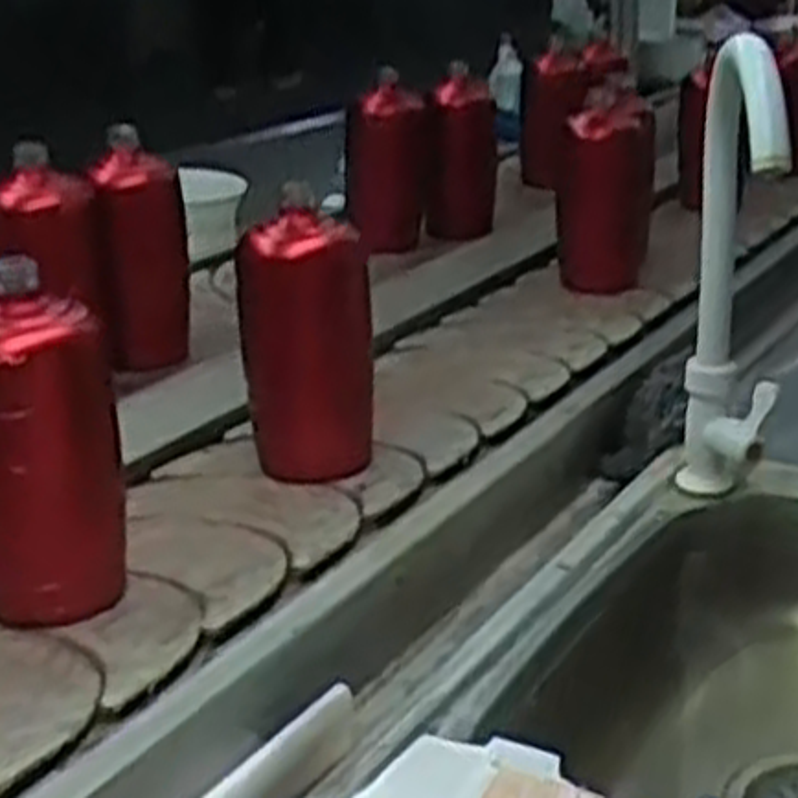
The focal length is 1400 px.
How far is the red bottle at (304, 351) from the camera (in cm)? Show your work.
Endpoints: (296, 182), (313, 483)
True size ≈ 19.5 cm
Size in pixels = √((313 − 296)² + (483 − 182)²) = 301 px
Distance = focal length × true size ÷ size in pixels = 1400 × 19.5 ÷ 301 = 90.7 cm
